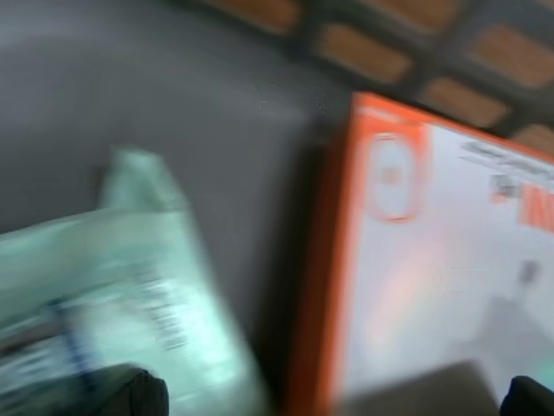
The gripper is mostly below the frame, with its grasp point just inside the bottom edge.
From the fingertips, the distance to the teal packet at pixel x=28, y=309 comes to 6.9cm.
